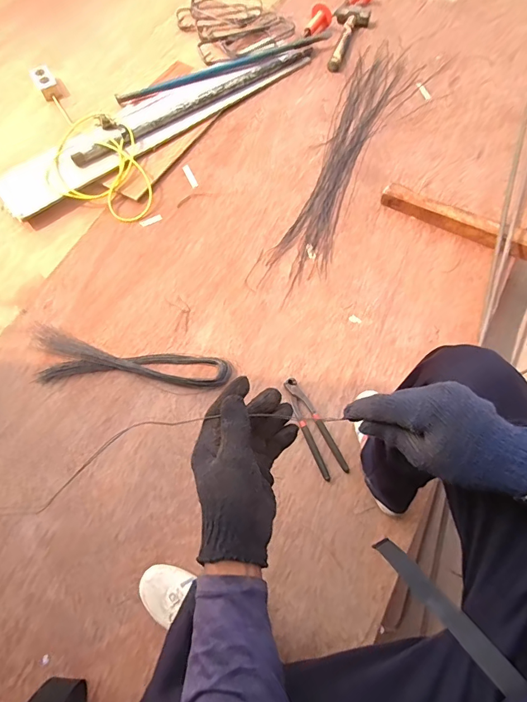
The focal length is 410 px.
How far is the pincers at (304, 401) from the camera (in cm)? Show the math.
Edges: (283, 383), (330, 479)
True size ≈ 22.1 cm
Size in the image = √((330 - 283)² + (479 - 383)²) = 107 px
Distance = focal length × true size / size in the image = 410 × 22.1 / 107 = 84.7 cm
